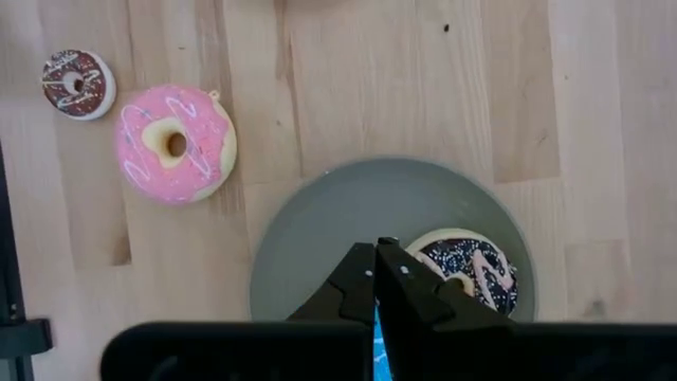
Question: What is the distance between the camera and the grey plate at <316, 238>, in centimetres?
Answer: 25.0

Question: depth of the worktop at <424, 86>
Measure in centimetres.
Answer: 24.7

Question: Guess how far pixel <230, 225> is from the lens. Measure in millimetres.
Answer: 257

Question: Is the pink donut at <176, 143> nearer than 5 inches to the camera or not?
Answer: no

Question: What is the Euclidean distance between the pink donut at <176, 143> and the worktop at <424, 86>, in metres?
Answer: 0.184

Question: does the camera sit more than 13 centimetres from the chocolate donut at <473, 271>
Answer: yes

